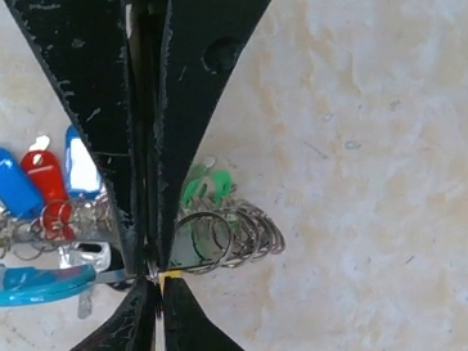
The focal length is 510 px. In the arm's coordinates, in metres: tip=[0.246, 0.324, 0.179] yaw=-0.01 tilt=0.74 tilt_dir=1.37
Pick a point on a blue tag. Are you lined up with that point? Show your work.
Blue tag: at (16, 190)
Where the gripper would land if it went straight down: (118, 211)
Offset right in the picture: about -0.060 m
Offset up in the picture: about 0.013 m
Picture right, in the arm's axes = (cos(yaw), sin(yaw)) = (cos(-0.01), sin(-0.01)) = (1.000, -0.010)
Picture up, in the arm's axes = (-sin(yaw), cos(yaw)) = (0.010, 1.000)
Move = offset right * picture right + offset up * picture up = -0.060 * (1.000, -0.010) + 0.013 * (0.010, 1.000) = (-0.060, 0.014) m
Goal = tip + move = (0.246, 0.324) + (-0.060, 0.014) = (0.186, 0.338) m
Length of the move = sqrt((-0.060)^2 + 0.014^2) = 0.062 m
Lined up (within 0.02 m)? 0.062 >= 0.02, so no
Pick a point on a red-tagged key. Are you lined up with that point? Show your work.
Red-tagged key: at (41, 167)
Where the gripper would land if it went straight down: (118, 211)
Offset right in the picture: about -0.045 m
Offset up in the picture: about 0.027 m
Picture right, in the arm's axes = (cos(yaw), sin(yaw)) = (cos(-0.01), sin(-0.01)) = (1.000, -0.010)
Picture up, in the arm's axes = (-sin(yaw), cos(yaw)) = (0.010, 1.000)
Move = offset right * picture right + offset up * picture up = -0.045 * (1.000, -0.010) + 0.027 * (0.010, 1.000) = (-0.045, 0.027) m
Goal = tip + move = (0.246, 0.324) + (-0.045, 0.027) = (0.201, 0.351) m
Length of the move = sqrt((-0.045)^2 + 0.027^2) = 0.052 m
Lined up (within 0.02 m)? 0.052 >= 0.02, so no
